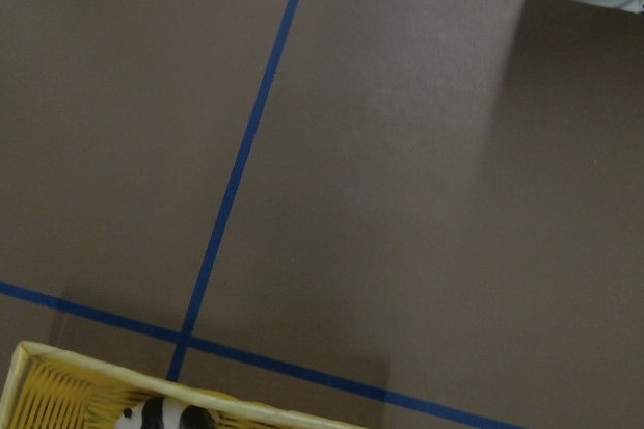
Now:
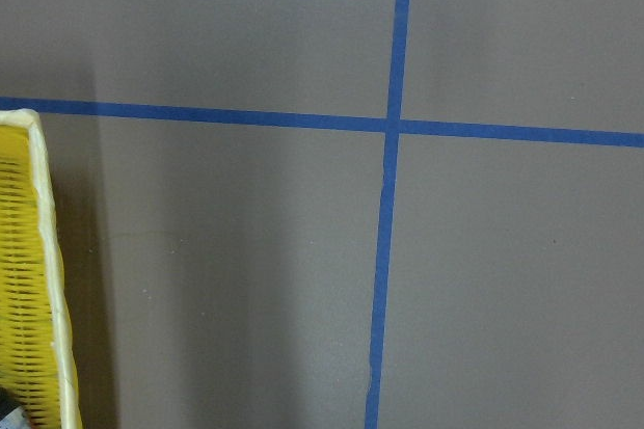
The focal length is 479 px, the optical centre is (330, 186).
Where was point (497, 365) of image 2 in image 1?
out of view
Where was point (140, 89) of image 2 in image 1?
[429, 392]
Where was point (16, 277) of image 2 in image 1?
out of view
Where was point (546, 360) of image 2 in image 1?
out of view
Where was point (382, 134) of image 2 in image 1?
out of view
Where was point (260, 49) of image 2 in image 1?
[538, 380]
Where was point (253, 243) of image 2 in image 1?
out of view
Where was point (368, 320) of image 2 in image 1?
out of view
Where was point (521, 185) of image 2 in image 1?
out of view
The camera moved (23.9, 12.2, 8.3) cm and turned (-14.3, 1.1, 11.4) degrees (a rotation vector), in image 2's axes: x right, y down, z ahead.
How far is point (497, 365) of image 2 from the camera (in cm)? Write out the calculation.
In image 1: out of view, so can't triangulate
Depth by eye ≈ 36.9 cm
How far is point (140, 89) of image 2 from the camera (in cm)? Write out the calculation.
In image 1: (429, 392)
Lens distortion: small
Without the rotation = (429, 392) rotated by (14.3, -1.1, -11.4) degrees = (438, 241)
Disparity in x = 438 − 140 = 298 px
Pixels from centre = 438 − 330 = 108 px
Depth = (focal length × move right − pixels from centre × move ahead) ÷ disparity = (479 × 23.9 − 108 × 8.3) ÷ 298 = (11448.1 − 896.4) ÷ 298 = 10551.7 ÷ 298 = 35.4 cm
